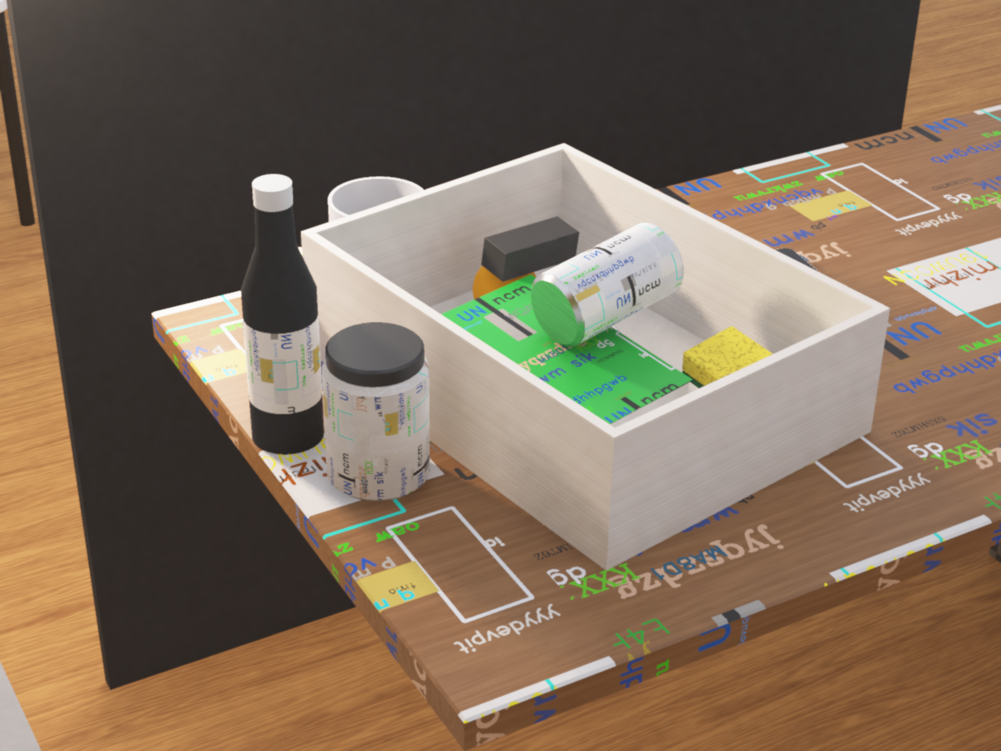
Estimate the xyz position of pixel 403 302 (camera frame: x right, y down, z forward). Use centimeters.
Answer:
(-7.8, -5.9, 137.9)

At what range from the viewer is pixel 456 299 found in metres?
1.615

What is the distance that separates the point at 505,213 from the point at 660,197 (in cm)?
15.7

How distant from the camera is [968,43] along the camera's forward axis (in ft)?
13.900

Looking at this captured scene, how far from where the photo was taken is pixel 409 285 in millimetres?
1573

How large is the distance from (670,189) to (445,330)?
0.562 m

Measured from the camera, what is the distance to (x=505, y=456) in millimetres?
1335

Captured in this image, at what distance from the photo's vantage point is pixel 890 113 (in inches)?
96.07

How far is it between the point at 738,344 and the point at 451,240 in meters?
0.303

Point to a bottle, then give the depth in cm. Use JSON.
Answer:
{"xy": [281, 329], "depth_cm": 133.8}

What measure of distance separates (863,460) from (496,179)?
433mm

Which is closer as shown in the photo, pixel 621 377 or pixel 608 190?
pixel 621 377

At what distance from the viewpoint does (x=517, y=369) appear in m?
1.289

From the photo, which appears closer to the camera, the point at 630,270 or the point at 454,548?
the point at 454,548

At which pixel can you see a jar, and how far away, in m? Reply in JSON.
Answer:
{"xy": [376, 411], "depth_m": 1.296}

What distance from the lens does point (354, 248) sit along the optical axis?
1510 mm

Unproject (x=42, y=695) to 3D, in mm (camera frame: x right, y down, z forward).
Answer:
(-595, 416, 2224)

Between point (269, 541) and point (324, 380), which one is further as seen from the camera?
point (269, 541)

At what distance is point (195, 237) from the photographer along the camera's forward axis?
1974mm
